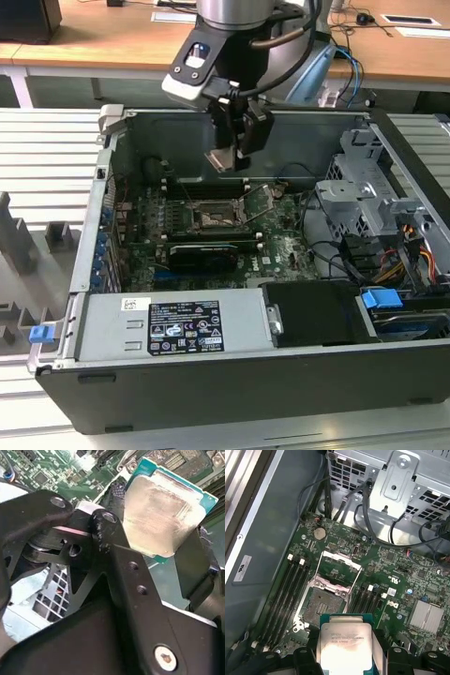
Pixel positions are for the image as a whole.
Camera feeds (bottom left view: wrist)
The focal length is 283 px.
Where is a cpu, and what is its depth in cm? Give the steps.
Position in the image: (160, 516)
Opposite edges: (125, 494), (191, 531)
Size in pixels = sqrt((191 - 125)^2 + (531 - 494)^2) = 76 px
Physical size: about 4.1 cm
Distance from the camera = focal length * physical size / size in pixels = 283 * 4.1 / 76 = 15.3 cm
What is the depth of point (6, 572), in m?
0.067
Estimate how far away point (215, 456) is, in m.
0.275
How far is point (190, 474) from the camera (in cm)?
28.9
